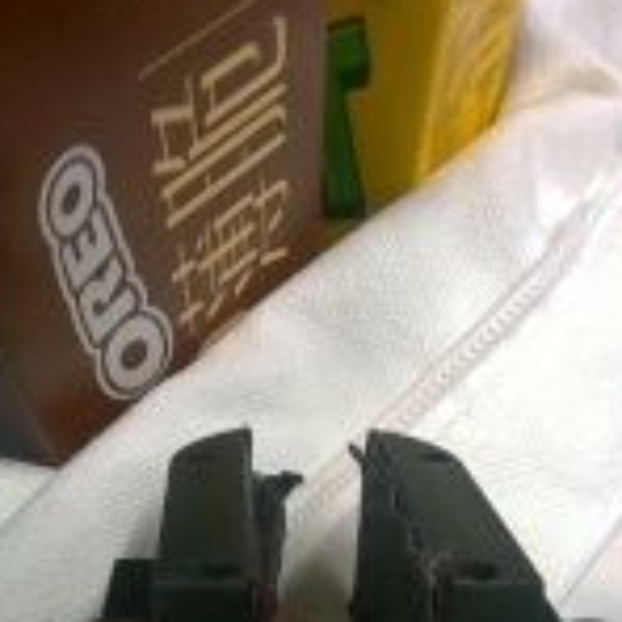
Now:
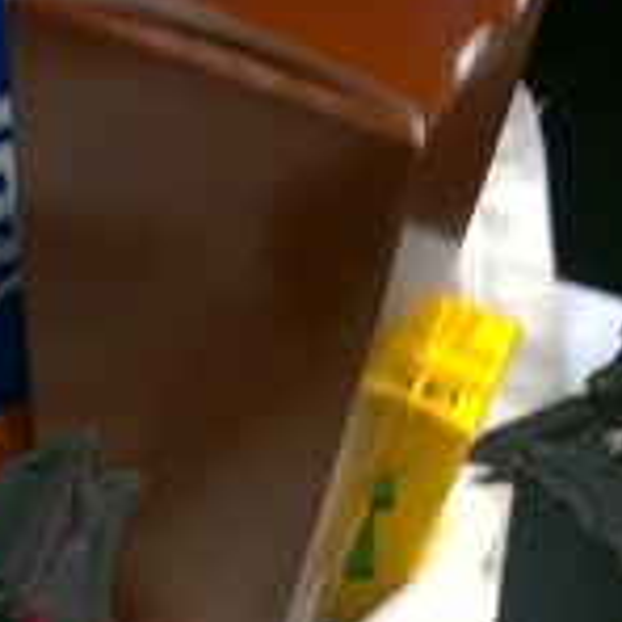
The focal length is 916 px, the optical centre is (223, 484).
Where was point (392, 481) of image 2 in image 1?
[361, 31]
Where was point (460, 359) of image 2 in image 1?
out of view
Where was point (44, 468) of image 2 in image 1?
on the gripper
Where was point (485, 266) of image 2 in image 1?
out of view
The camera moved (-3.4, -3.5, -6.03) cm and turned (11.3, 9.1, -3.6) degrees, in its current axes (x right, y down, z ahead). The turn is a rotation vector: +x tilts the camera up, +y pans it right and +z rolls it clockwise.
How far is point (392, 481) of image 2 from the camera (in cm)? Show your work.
In image 1: (361, 31)
Lens distortion: small
With the camera's turn undone = (361, 31) rotated by (-11.3, -9.1, 3.6) degrees = (230, 247)
Parallax in y = 247 - 481 = -234 px
Pixels from centre = 247 - 484 = -237 px
Depth = (focal length * move down - pixels from centre * move ahead) / parallax = (916 * (-3.5) - (-237) * (-6.03)) / (-234) = (-3206 - 1429.11) / (-234) = -4635.11 / (-234) = 19.8 cm
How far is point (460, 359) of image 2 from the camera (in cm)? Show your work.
In image 1: out of view, so can't triangulate
Depth: about 18.9 cm
